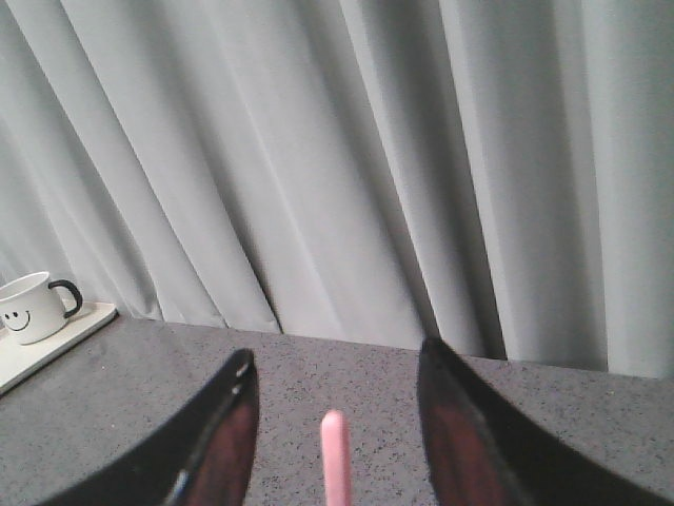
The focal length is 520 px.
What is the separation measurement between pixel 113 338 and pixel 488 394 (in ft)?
2.561

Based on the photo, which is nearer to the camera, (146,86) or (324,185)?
(324,185)

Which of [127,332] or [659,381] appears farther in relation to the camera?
[127,332]

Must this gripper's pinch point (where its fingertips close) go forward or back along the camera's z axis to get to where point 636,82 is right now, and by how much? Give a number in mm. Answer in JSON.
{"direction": "forward", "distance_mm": 214}

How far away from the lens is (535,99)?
39.6 cm

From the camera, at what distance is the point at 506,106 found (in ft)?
1.301

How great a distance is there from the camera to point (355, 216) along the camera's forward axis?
490mm

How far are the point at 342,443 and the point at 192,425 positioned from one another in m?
0.125

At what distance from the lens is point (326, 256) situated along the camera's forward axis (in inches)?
20.99

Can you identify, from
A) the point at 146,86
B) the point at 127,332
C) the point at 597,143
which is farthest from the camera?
the point at 127,332

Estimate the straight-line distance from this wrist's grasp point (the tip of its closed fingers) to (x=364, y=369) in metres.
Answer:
0.427

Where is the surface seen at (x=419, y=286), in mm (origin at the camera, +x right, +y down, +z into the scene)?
(86, 45, 515)

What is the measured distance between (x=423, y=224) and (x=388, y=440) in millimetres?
187

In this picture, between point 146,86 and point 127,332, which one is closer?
point 146,86

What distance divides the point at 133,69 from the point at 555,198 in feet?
1.400

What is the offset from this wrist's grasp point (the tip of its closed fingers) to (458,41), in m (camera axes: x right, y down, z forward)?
(0.088, -0.177, 0.265)

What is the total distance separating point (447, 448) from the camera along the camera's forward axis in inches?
3.63

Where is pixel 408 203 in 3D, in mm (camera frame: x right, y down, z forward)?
(66, -32, 457)

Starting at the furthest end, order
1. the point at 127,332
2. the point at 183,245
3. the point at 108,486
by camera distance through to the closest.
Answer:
1. the point at 127,332
2. the point at 183,245
3. the point at 108,486

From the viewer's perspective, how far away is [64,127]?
2.260ft

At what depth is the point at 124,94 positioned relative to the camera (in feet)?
1.809

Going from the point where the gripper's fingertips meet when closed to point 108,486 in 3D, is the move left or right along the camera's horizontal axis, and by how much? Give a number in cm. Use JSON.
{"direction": "left", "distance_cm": 3.1}

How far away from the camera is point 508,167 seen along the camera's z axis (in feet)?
1.357

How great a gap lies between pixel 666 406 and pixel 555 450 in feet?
1.287

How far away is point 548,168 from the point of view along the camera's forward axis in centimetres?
41.7

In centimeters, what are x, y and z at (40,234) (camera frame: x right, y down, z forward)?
(-48.2, -1.0, 86.1)

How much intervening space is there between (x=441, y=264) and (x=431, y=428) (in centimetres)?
38.6
